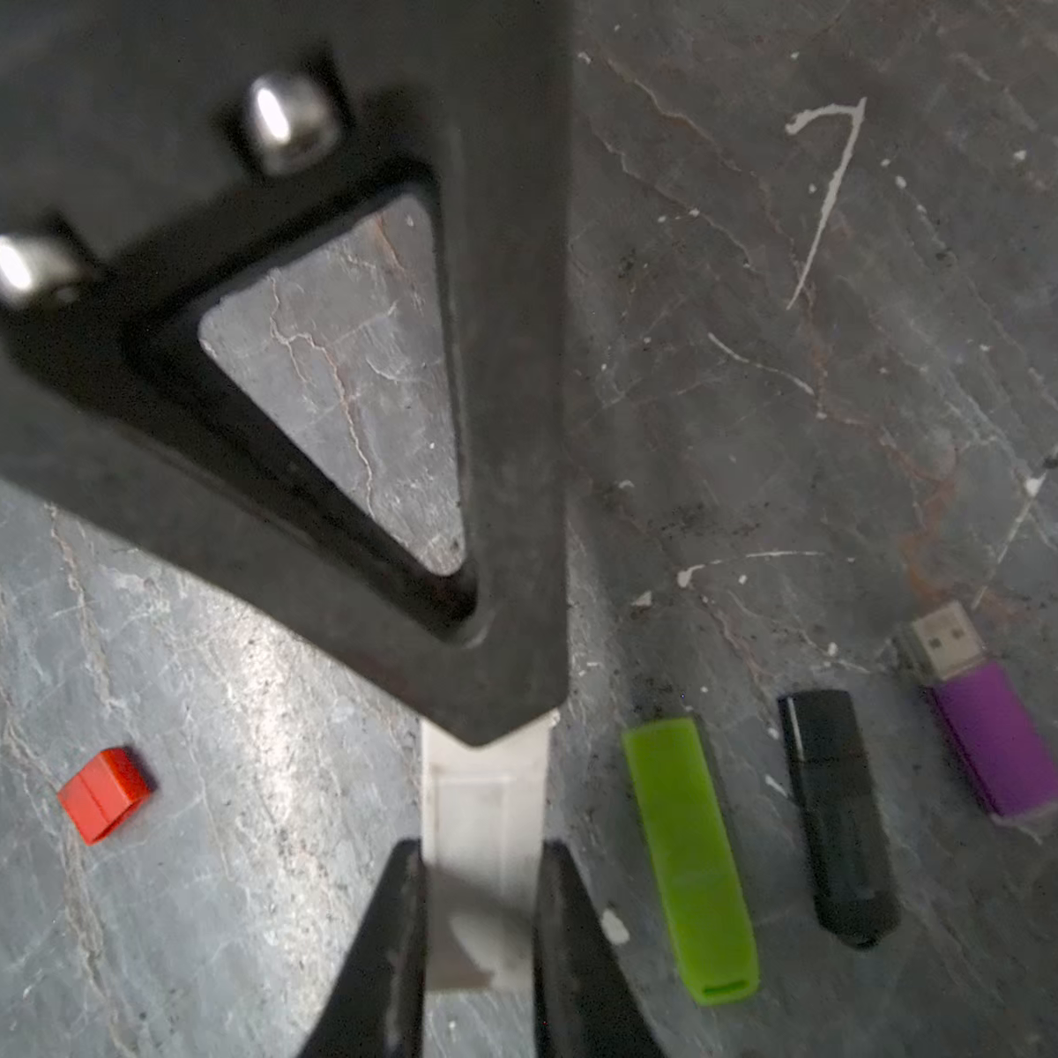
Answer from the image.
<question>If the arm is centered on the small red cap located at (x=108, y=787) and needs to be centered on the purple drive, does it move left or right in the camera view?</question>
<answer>Right</answer>
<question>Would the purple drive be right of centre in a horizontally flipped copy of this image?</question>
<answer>No</answer>
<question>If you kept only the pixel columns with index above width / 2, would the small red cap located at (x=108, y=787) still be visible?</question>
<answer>No</answer>
